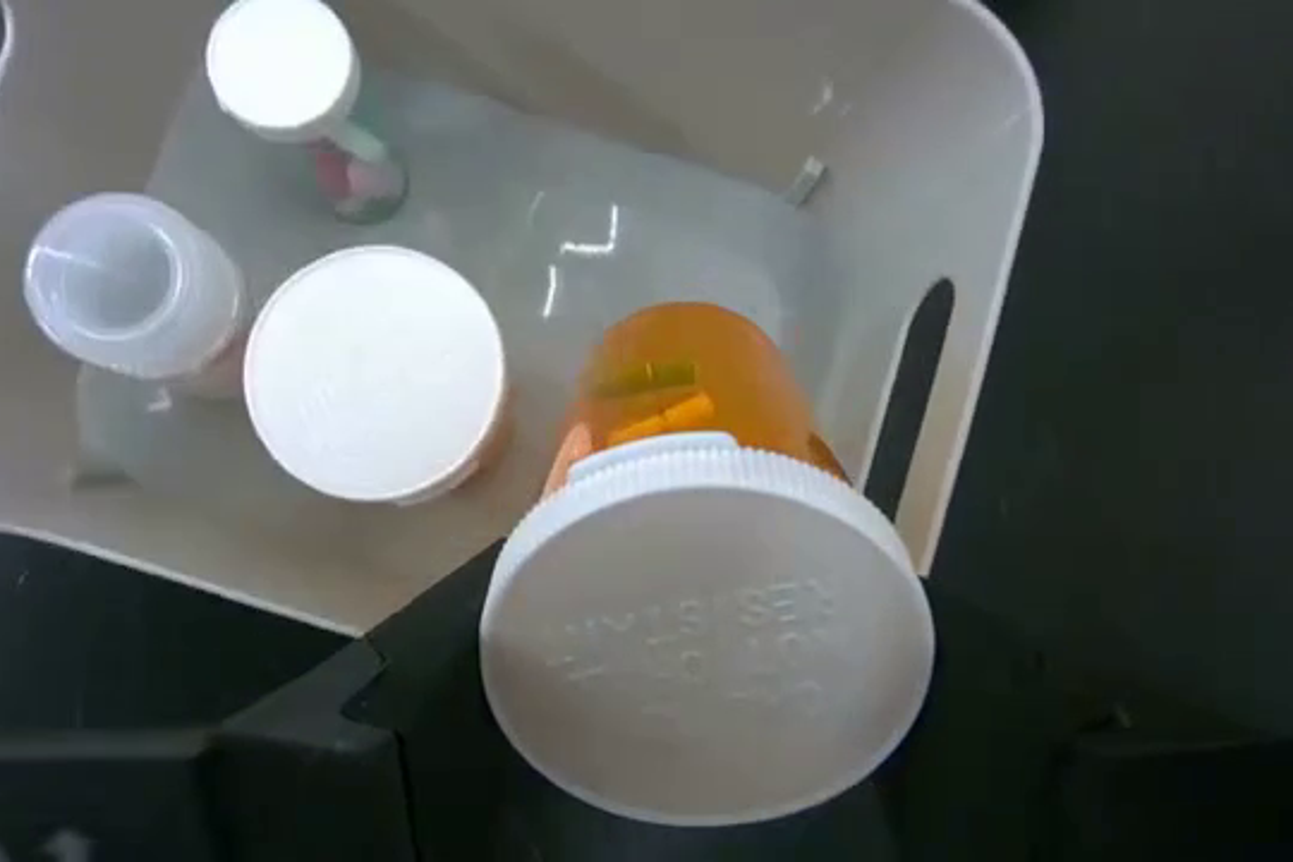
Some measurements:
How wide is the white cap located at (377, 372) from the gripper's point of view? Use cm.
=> roughly 4.3cm
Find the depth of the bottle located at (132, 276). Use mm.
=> roughly 141mm
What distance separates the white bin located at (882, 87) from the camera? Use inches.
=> roughly 5.8in
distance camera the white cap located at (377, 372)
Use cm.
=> roughly 12.9cm
